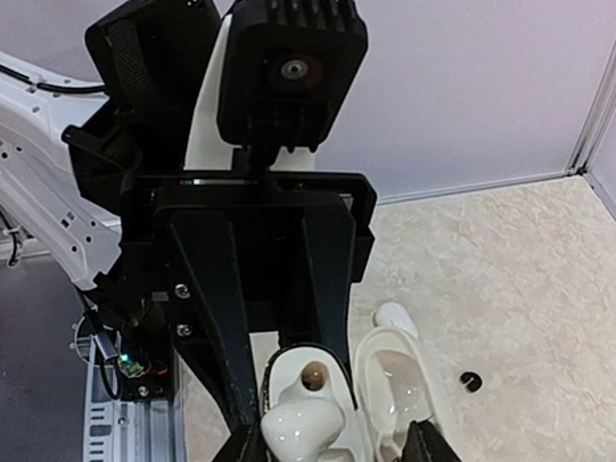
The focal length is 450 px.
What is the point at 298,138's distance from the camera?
136 millimetres

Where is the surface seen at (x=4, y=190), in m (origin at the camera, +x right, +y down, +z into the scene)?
(-0.287, -0.035, 0.361)

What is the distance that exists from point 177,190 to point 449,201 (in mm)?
603

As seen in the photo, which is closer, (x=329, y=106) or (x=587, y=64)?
(x=329, y=106)

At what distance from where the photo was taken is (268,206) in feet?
0.519

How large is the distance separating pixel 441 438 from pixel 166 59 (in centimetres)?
19.4

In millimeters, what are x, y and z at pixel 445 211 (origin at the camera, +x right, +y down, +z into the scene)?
(212, -29, 678)

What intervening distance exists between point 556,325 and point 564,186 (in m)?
0.292

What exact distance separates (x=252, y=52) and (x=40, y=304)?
62.9 cm

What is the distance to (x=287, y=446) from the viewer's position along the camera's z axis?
0.294ft

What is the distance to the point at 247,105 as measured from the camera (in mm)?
123

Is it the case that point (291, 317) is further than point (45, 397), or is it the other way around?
point (45, 397)

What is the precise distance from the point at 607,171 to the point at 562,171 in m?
0.098

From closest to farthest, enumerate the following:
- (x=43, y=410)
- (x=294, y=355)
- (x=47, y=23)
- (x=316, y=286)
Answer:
1. (x=294, y=355)
2. (x=316, y=286)
3. (x=47, y=23)
4. (x=43, y=410)

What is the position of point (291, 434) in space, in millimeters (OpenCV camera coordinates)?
(-4, 44, 91)

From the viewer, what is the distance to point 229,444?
84 mm

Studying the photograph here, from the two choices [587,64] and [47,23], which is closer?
[47,23]

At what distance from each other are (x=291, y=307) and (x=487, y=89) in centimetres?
58.5

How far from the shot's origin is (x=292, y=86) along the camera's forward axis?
0.120m

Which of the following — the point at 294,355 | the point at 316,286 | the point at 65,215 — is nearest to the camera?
the point at 294,355

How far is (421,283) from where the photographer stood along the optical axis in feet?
1.949

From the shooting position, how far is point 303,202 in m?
0.163

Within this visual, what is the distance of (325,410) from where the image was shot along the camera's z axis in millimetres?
95
